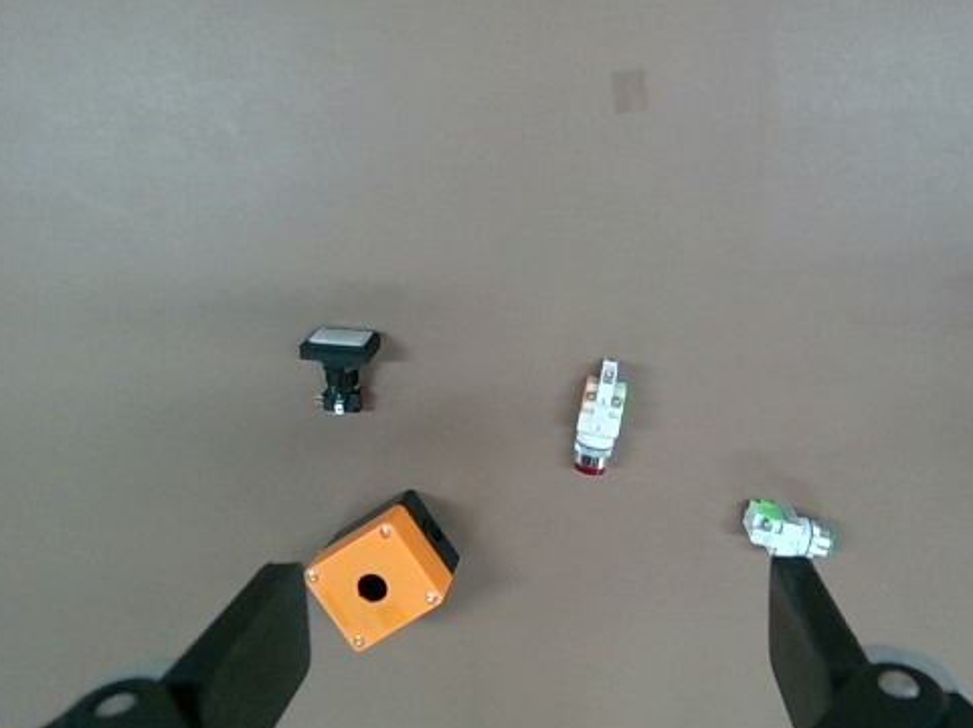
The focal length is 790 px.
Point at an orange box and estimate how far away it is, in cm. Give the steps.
Pixel: (381, 575)
Edges: (327, 610), (441, 534)
Apparent span = √((441 − 327)² + (610 − 534)²) = 137 px
True span ≈ 9.4 cm
Depth = focal length × true span ÷ apparent span = 790 × 9.4 ÷ 137 = 54.2 cm
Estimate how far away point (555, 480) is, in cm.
60.5
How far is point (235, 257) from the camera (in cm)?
59.0
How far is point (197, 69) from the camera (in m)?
0.572
